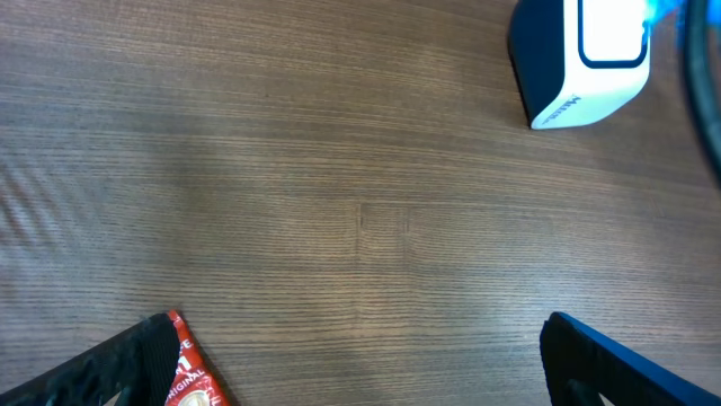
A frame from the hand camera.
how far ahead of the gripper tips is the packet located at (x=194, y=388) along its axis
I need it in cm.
About 6.8cm
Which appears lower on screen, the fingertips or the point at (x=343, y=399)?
The point at (x=343, y=399)
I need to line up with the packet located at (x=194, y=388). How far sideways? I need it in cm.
Left 9.5cm
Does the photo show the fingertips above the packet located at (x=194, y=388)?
Yes
